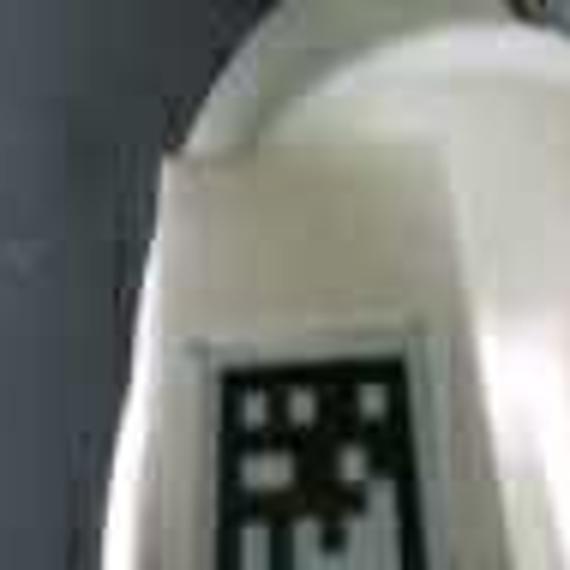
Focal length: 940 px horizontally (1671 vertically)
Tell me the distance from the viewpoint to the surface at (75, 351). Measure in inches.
Roughly 6.4 inches.

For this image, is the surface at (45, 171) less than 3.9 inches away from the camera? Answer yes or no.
No.

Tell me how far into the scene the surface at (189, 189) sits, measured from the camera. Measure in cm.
Roughly 9.9 centimetres.

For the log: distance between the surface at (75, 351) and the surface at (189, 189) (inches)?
Roughly 2.8 inches.

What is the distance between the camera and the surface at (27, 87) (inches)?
Roughly 5.9 inches.

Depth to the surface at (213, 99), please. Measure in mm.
Roughly 147 millimetres.

